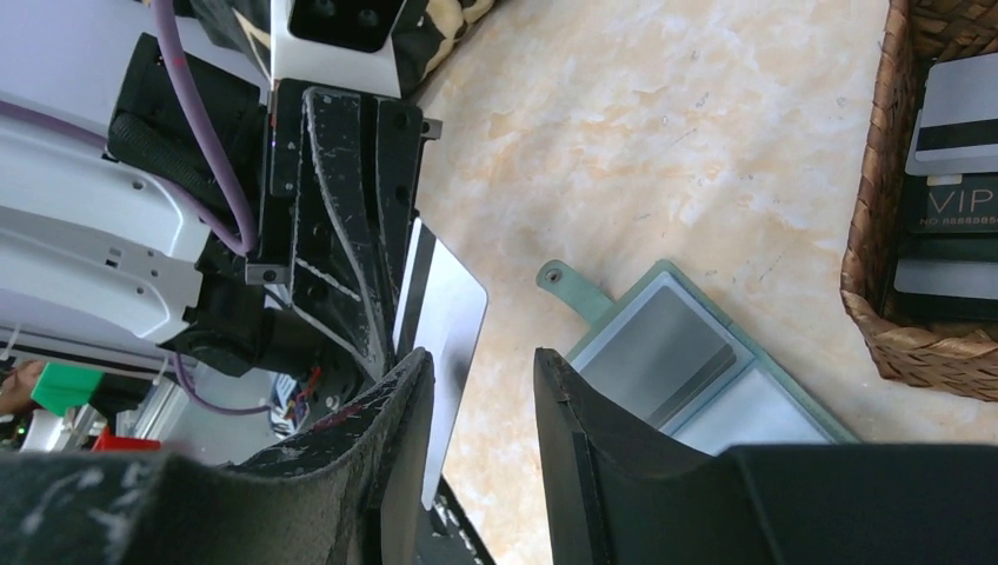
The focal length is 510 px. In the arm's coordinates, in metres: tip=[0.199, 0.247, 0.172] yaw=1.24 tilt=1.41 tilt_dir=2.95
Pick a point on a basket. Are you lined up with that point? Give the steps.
Basket: pixel (937, 356)
Spot straight below the gripper: (485, 356)
Gap right in the picture ≈ 0.101 m
Gap up in the picture ≈ 0.000 m
Picture right, in the arm's axes = (cos(yaw), sin(yaw)) = (cos(1.24), sin(1.24)) = (0.325, 0.946)
Picture up, in the arm's axes = (-sin(yaw), cos(yaw)) = (-0.946, 0.325)
Move = gap right · picture right + gap up · picture up = 0.101 · (0.325, 0.946) + 0.000 · (-0.946, 0.325) = (0.033, 0.096) m
Goal = tip + move = (0.199, 0.247) + (0.033, 0.096) = (0.232, 0.343) m
Distance to move = √(0.033² + 0.096²) = 0.102 m
Lined up (within 0.02 m)? 0.102 ≥ 0.02, so no
